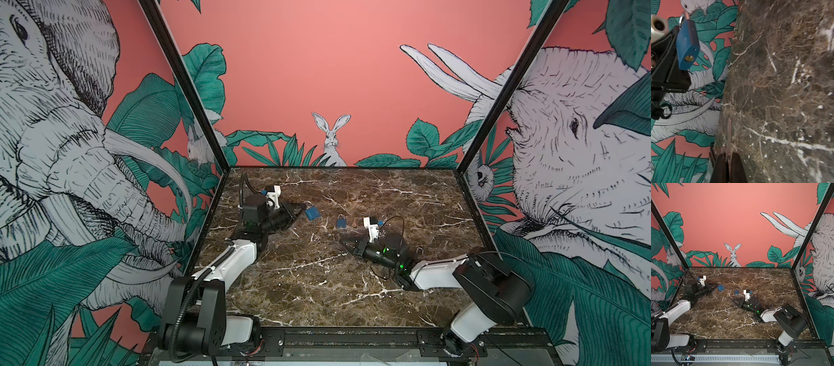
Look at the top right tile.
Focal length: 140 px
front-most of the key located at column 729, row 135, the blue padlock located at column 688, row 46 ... The blue padlock.
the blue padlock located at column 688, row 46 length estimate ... 2.6 inches.
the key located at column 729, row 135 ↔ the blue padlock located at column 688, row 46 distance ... 15.1 inches.
